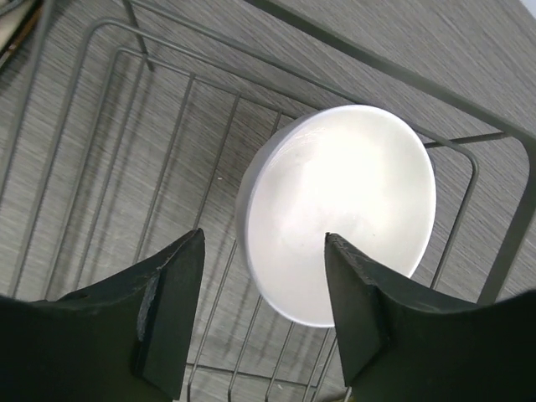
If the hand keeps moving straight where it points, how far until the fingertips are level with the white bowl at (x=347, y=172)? 3.5 centimetres.
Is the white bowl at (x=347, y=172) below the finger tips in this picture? No.
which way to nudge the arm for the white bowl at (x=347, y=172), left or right Right.
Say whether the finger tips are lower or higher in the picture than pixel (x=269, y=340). Higher.
